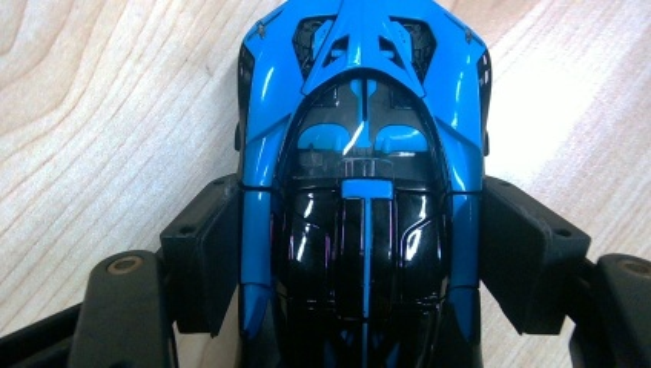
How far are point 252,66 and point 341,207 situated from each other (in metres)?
0.039

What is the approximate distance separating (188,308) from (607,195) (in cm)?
13.1

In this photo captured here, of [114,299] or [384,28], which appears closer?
[114,299]

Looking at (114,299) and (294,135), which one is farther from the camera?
(294,135)

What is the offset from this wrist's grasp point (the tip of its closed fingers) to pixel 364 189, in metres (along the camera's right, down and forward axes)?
(-0.002, -0.005, -0.042)

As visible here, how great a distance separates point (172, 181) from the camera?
110 millimetres

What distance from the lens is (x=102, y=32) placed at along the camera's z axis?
0.111 meters

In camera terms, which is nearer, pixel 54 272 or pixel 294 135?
pixel 294 135

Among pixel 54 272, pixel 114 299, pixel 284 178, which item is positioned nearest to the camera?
pixel 114 299

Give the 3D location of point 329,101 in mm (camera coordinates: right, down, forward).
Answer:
(1, -19, 77)

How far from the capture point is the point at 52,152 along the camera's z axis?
4.31 inches

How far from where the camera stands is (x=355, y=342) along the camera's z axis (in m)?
0.071

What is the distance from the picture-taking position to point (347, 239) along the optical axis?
71 mm

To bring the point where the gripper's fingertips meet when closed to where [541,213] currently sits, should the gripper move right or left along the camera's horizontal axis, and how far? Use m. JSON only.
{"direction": "right", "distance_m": 0.033}

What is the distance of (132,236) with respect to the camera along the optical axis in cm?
10.9

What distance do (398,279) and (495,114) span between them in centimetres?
7.2

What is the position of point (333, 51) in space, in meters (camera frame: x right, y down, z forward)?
(0.002, -0.031, 0.079)

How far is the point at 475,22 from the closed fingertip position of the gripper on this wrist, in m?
0.074

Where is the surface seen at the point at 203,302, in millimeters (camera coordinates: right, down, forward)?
(-24, 24, 66)

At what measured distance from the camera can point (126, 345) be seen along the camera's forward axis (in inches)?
1.76

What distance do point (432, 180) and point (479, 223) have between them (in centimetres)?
1.7

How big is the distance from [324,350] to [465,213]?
0.044m

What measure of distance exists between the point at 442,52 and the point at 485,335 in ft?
0.292

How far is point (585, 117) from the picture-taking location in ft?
0.365

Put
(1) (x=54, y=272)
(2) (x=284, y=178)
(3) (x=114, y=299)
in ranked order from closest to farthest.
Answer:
(3) (x=114, y=299) → (2) (x=284, y=178) → (1) (x=54, y=272)

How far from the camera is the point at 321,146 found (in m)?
0.076

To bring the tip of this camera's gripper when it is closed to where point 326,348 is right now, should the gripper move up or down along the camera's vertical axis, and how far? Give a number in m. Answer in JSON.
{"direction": "down", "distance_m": 0.029}
